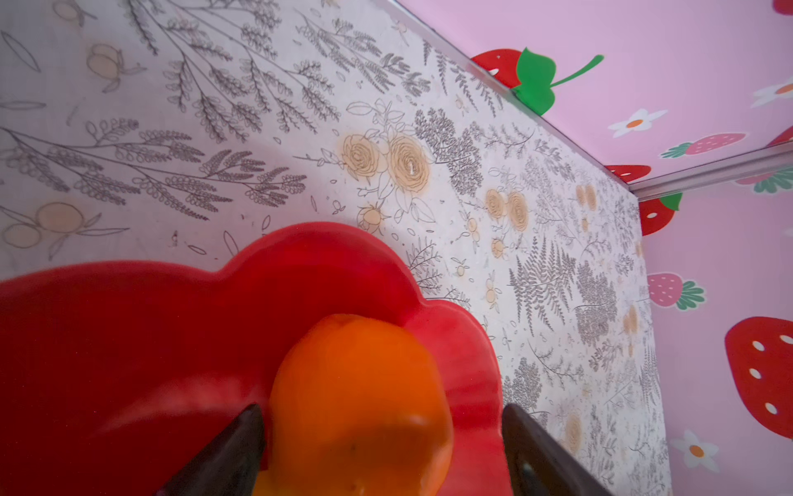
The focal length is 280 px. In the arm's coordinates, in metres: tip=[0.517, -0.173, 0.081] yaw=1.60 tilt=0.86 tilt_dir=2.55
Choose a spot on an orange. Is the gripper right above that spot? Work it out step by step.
Orange: pixel (359, 407)
Spot straight below the gripper: (383, 419)
Error right in the picture ≈ -0.011 m
Error up in the picture ≈ 0.005 m
Picture right, in the arm's axes = (cos(yaw), sin(yaw)) = (cos(1.60), sin(1.60)) = (-0.029, 1.000)
Picture up, in the arm's axes = (-sin(yaw), cos(yaw)) = (-1.000, -0.029)
Move = error right × picture right + error up × picture up = -0.011 × (-0.029, 1.000) + 0.005 × (-1.000, -0.029) = (-0.005, -0.011) m
New position = tip + move = (0.517, -0.173) + (-0.005, -0.011) = (0.512, -0.184) m
Distance to move = √((-0.005)² + (-0.011)²) = 0.012 m
Lined up (within 0.02 m)? 0.012 < 0.02, so yes
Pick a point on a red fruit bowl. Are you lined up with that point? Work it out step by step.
Red fruit bowl: pixel (111, 424)
Spot straight below the gripper: (383, 419)
Error right in the picture ≈ -0.075 m
Error up in the picture ≈ 0.001 m
Picture right, in the arm's axes = (cos(yaw), sin(yaw)) = (cos(1.60), sin(1.60)) = (-0.029, 1.000)
Picture up, in the arm's axes = (-sin(yaw), cos(yaw)) = (-1.000, -0.029)
Move = error right × picture right + error up × picture up = -0.075 × (-0.029, 1.000) + 0.001 × (-1.000, -0.029) = (0.001, -0.075) m
New position = tip + move = (0.517, -0.173) + (0.001, -0.075) = (0.518, -0.248) m
Distance to move = √(0.001² + (-0.075)²) = 0.075 m
Lined up (within 0.02 m)? 0.075 ≥ 0.02, so no
